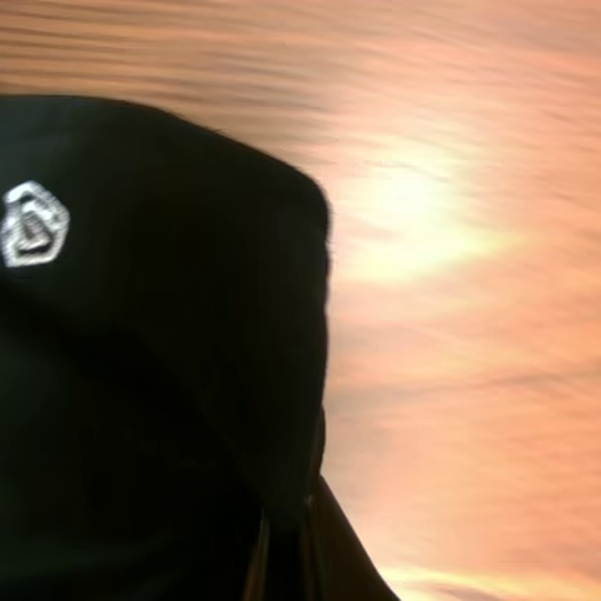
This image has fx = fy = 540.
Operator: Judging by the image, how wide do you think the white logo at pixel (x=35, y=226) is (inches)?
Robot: 0.9 in
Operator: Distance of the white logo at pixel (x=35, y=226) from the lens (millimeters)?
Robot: 175 mm
